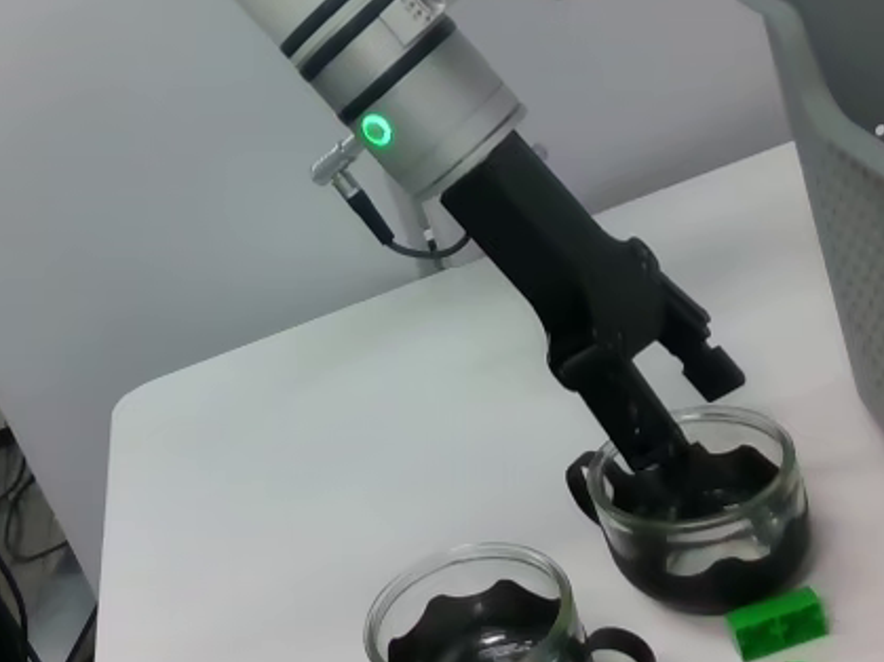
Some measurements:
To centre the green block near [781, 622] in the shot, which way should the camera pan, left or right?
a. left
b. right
b
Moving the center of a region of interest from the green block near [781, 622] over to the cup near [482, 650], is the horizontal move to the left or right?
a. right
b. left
b
